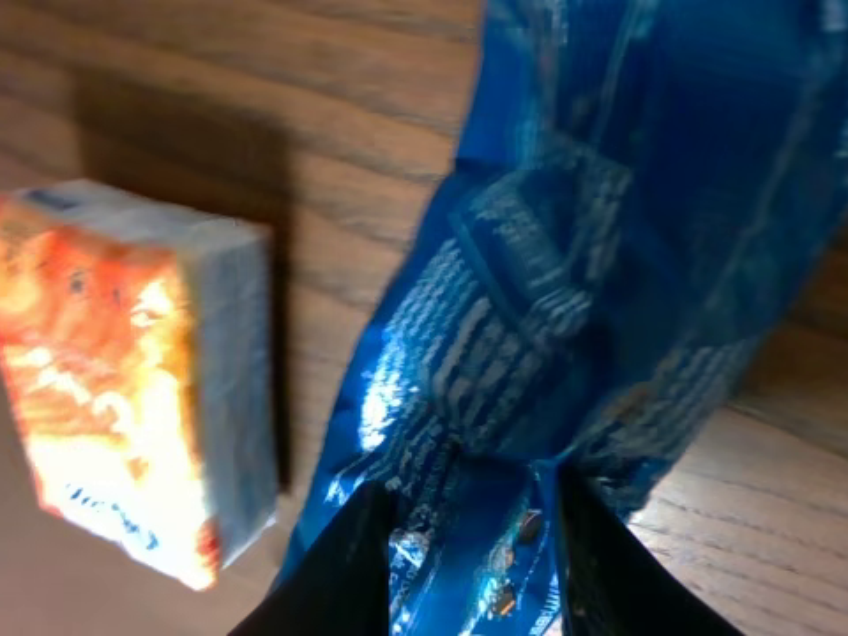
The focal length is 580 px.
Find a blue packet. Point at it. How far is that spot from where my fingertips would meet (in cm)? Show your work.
Where the fingertips would meet: at (452, 526), depth ~ 9.5 cm
Blue packet: at (642, 204), depth ~ 7.6 cm
Ahead = object depth - fingertip depth = 7.6 - 9.5 = -1.9 cm
Right of the fingertips ~ 2.5 cm
Down from the fingertips ~ -5.0 cm
Total distance = sqrt(ahead**2 + right**2 + down**2) = sqrt((-1.9)**2 + 2.5**2 + (-5.0)**2) = 5.9 cm
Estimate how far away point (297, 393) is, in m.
0.129
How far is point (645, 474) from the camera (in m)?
0.094
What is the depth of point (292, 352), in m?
0.125
